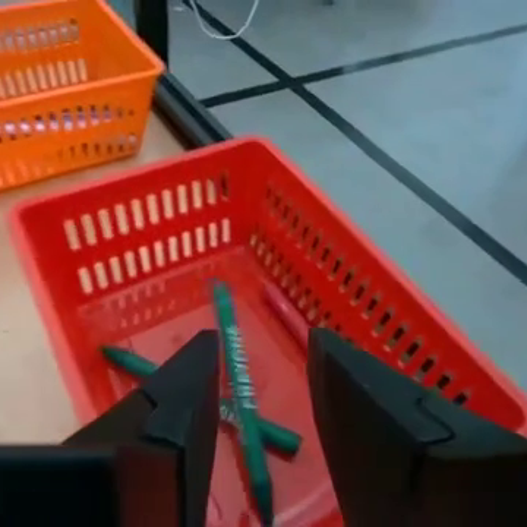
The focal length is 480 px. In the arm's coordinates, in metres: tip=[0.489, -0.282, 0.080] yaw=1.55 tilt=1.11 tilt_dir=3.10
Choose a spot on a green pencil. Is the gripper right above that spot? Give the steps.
Green pencil: at (280, 438)
Spot straight below the gripper: (238, 475)
Offset right in the picture: about 0.016 m
Offset up in the picture: about 0.012 m
Picture right, in the arm's axes = (cos(yaw), sin(yaw)) = (cos(1.55), sin(1.55)) = (0.021, 1.000)
Picture up, in the arm's axes = (-sin(yaw), cos(yaw)) = (-1.000, 0.021)
Move = offset right * picture right + offset up * picture up = 0.016 * (0.021, 1.000) + 0.012 * (-1.000, 0.021) = (-0.012, 0.016) m
Goal = tip + move = (0.489, -0.282) + (-0.012, 0.016) = (0.477, -0.266) m
Distance to move = sqrt((-0.012)^2 + 0.016^2) = 0.02000 m
Lined up (within 0.02 m)? 0.02000 >= 0.02, so no
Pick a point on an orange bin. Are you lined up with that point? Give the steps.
Orange bin: at (49, 59)
Spot straight below the gripper: (238, 475)
Offset right in the picture: about -0.121 m
Offset up in the picture: about 0.257 m
Picture right, in the arm's axes = (cos(yaw), sin(yaw)) = (cos(1.55), sin(1.55)) = (0.021, 1.000)
Picture up, in the arm's axes = (-sin(yaw), cos(yaw)) = (-1.000, 0.021)
Move = offset right * picture right + offset up * picture up = -0.121 * (0.021, 1.000) + 0.257 * (-1.000, 0.021) = (-0.260, -0.116) m
Goal = tip + move = (0.489, -0.282) + (-0.260, -0.116) = (0.229, -0.398) m
Distance to move = sqrt((-0.260)^2 + (-0.116)^2) = 0.285 m
Lined up (within 0.02 m)? 0.285 >= 0.02, so no
